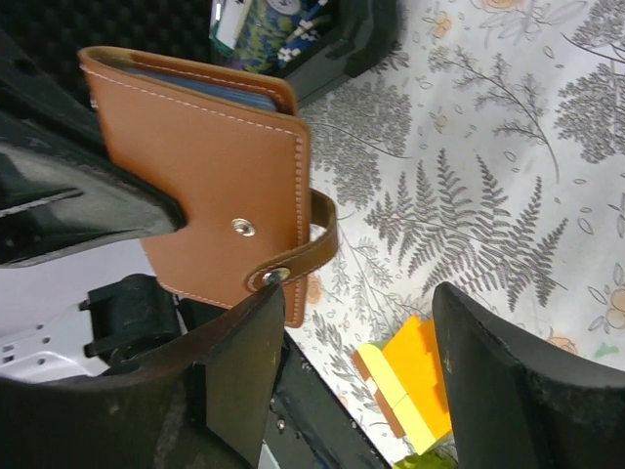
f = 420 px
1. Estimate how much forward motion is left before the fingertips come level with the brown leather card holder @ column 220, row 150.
28mm
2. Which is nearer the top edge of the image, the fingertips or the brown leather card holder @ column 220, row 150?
the brown leather card holder @ column 220, row 150
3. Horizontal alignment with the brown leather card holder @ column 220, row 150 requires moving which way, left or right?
left
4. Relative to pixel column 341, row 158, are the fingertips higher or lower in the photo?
lower
